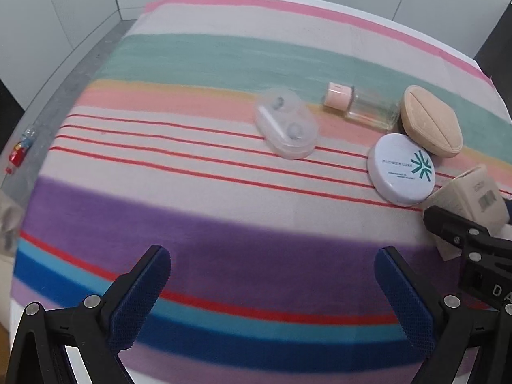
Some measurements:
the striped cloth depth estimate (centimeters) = 13
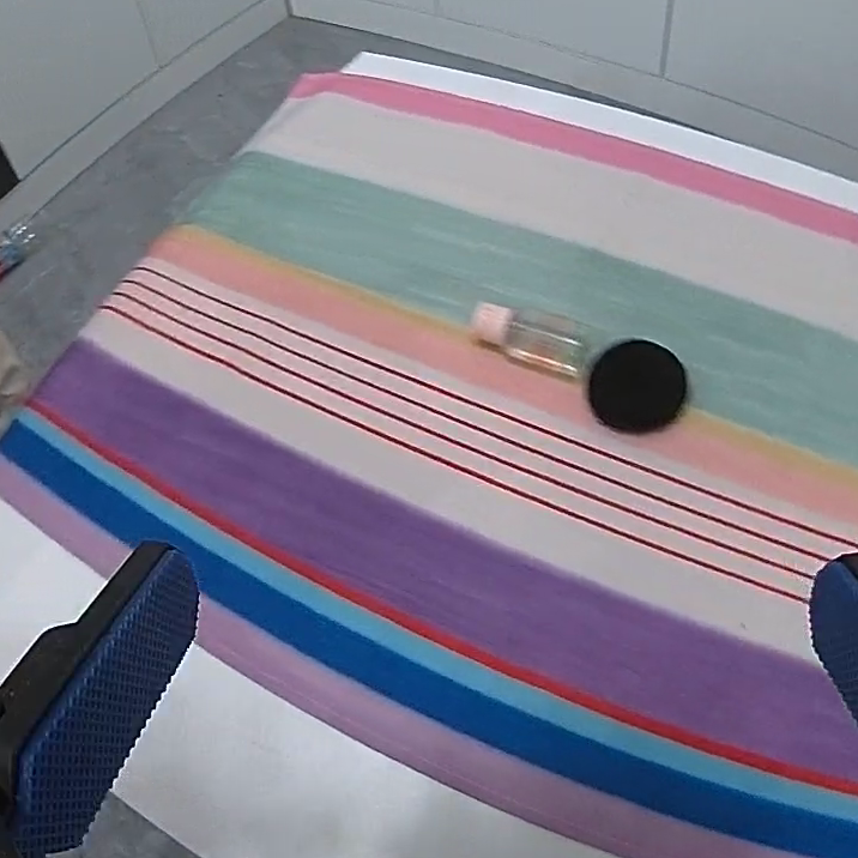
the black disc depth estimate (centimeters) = 38
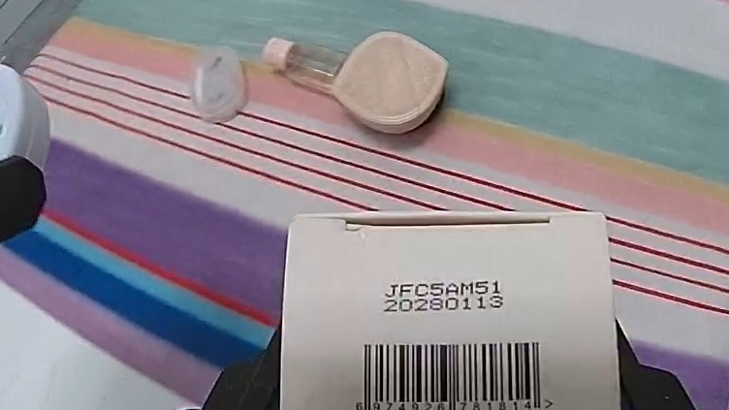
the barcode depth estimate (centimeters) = 8
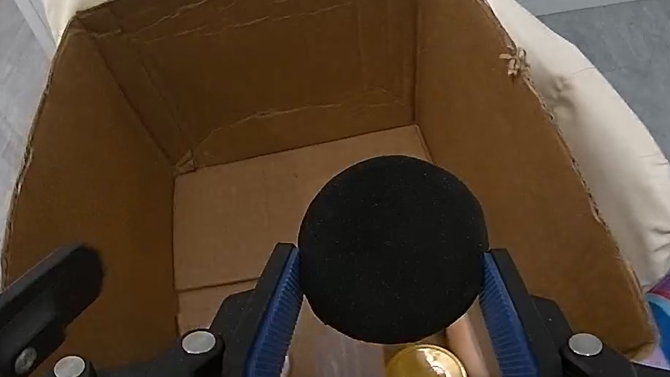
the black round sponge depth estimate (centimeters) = 12
